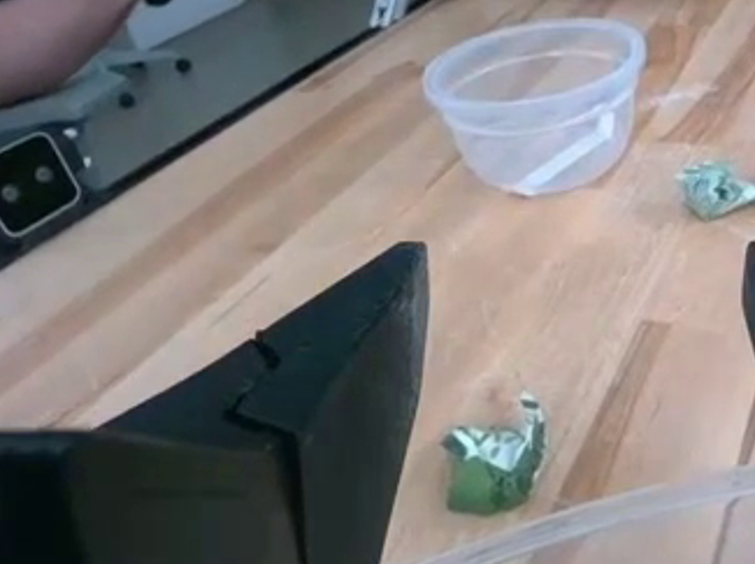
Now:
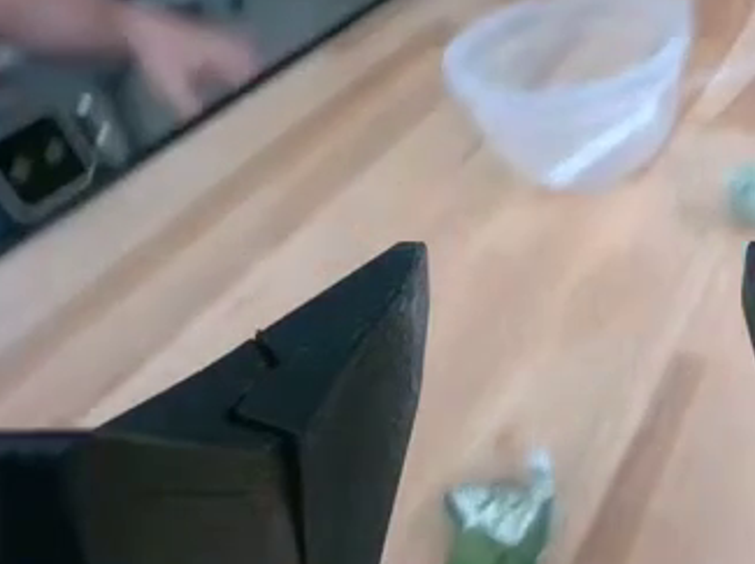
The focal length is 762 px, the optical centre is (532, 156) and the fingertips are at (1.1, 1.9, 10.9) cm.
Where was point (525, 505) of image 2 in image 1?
[518, 440]
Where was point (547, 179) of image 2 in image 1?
[519, 186]
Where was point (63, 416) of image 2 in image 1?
[61, 414]
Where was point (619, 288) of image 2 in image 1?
[588, 273]
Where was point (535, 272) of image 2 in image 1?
[512, 262]
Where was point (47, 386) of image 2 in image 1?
[41, 387]
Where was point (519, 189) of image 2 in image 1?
[494, 195]
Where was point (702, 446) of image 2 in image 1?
[668, 393]
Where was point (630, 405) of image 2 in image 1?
[604, 364]
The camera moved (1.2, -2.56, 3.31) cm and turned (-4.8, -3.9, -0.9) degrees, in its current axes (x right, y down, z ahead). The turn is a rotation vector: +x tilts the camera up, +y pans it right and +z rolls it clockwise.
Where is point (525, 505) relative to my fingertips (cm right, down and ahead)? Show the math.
Same point in image 1: (518, 440)
Lens distortion: small
With the camera's turn undone = (518, 440) rotated by (4.8, 3.9, 0.9) degrees = (566, 370)
Shift in y = 370 − 505 = -135 px
Pixels from centre = 370 − 156 = 214 px
Depth = (focal length × move down − pixels from centre × move ahead) ÷ shift = (762 × (-2.56) − 214 × 3.31) ÷ (-135) = (-1950.72 − 708.34) ÷ (-135) = -2659.06 ÷ (-135) = 19.7 cm
Right of the camera = (x − centre x) × depth ÷ focal length = (525 − 532) × 19.7 ÷ 762 = -0.2 cm
Down from the camera = (y − centre y) × depth ÷ focal length = (505 − 156) × 19.7 ÷ 762 = 9.0 cm
Offset = (right, down, depth) − fingertips = (-0.2, 9.0, 19.7) − (1.1, 1.9, 10.9) = (-1.3, 7.1, 8.8) cm
Between the fingers? no
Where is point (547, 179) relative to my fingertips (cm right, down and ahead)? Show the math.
Same point in image 1: (519, 186)
Lens distortion: small
With the camera's turn undone = (519, 186) rotated by (4.8, 3.9, 0.9) degrees = (571, 122)
Shift in y = 122 − 179 = -57 px
Pixels from centre = 122 − 156 = -34 px
Depth = (focal length × move down − pixels from centre × move ahead) ÷ shift = (762 × (-2.56) − (-34) × 3.31) ÷ (-57) = (-1950.72 − (-112.54)) ÷ (-57) = -1838.18 ÷ (-57) = 32.2 cm
Right of the camera = (x − centre x) × depth ÷ focal length = (547 − 532) × 32.2 ÷ 762 = 0.6 cm
Down from the camera = (y − centre y) × depth ÷ focal length = (179 − 156) × 32.2 ÷ 762 = 1.0 cm
Offset = (right, down, depth) − fingertips = (0.6, 1.0, 32.2) − (1.1, 1.9, 10.9) = (-0.5, -0.9, 21.3) cm
Between the fingers? no
